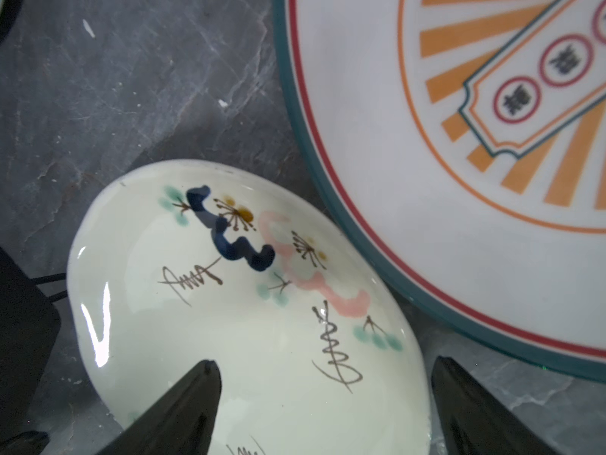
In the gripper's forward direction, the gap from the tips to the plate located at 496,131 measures 3 centimetres.
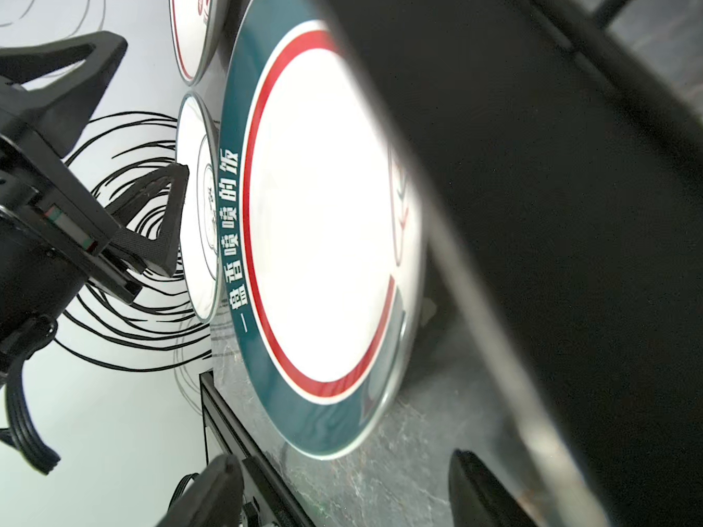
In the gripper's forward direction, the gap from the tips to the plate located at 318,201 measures 9 centimetres.
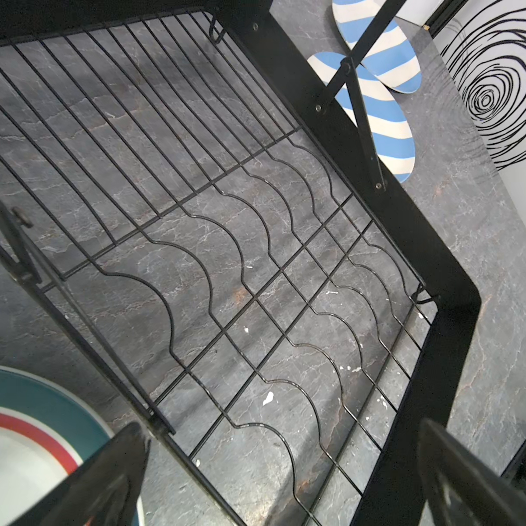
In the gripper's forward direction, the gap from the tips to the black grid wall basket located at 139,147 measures 19 centimetres.
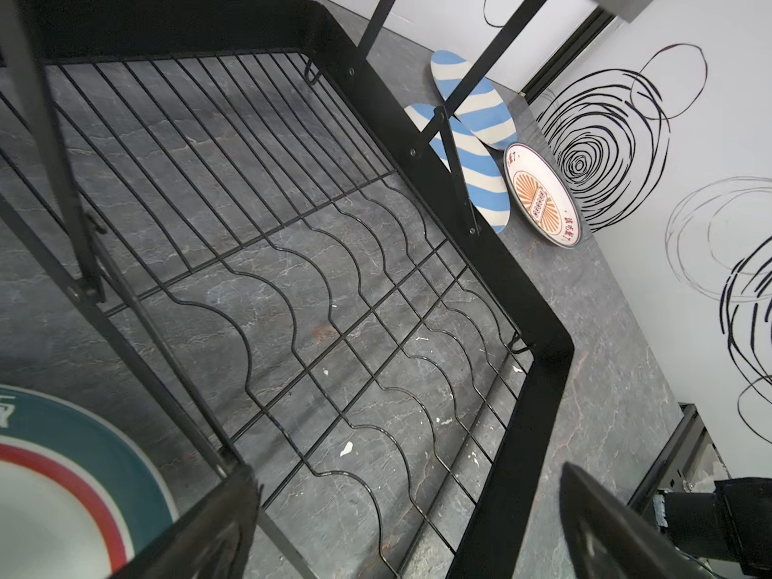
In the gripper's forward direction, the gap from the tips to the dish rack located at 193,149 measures 20 centimetres.
